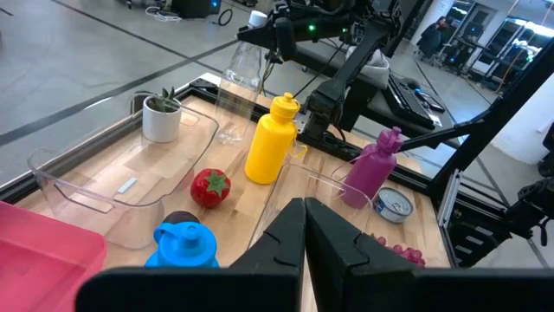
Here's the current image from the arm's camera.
- Where is the blue bottle located with respect to the camera? Answer as x, y, z in cm, with axes x right, y up, z forward.
= [-7.3, -6.3, 21.9]
